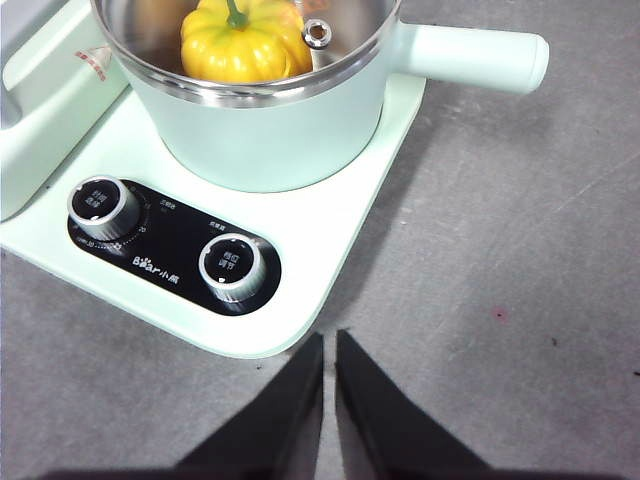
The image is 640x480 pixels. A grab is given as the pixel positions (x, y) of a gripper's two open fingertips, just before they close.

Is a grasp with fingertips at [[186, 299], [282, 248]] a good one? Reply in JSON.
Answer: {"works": true}

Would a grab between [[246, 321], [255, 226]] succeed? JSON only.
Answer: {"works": true}

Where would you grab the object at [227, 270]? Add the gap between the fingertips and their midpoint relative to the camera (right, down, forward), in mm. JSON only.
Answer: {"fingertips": [[186, 290], [279, 248]], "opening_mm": 56, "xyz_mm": [-52, 17, 252]}

